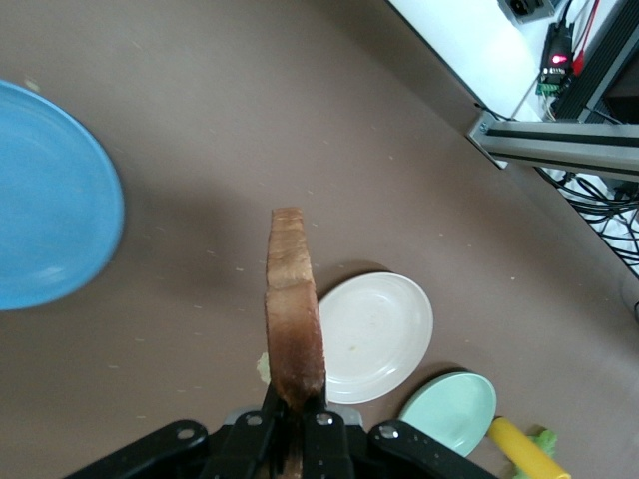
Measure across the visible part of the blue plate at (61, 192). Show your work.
True span ≈ 17.3 cm
Edges: (61, 110), (61, 296)
Span in pixels = 296 − 110 = 186 px
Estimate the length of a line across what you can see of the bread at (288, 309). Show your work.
True span ≈ 1.9 cm
Edges: (266, 312), (316, 307)
Span in pixels = √((316 − 266)² + (312 − 307)²) = 50 px
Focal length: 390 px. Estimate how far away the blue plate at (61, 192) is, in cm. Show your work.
Depth = focal length × true span ÷ span in pixels = 390 × 17.3 ÷ 186 = 36.3 cm
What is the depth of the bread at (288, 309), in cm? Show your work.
Depth = focal length × true span ÷ span in pixels = 390 × 1.9 ÷ 50 = 14.8 cm
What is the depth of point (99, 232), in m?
0.371
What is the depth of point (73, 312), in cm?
39.9
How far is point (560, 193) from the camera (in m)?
0.608
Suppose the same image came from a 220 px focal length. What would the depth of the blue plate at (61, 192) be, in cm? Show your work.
Depth = focal length × true span ÷ span in pixels = 220 × 17.3 ÷ 186 = 20.5 cm
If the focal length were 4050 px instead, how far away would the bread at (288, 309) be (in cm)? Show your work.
Depth = focal length × true span ÷ span in pixels = 4050 × 1.9 ÷ 50 = 153.9 cm
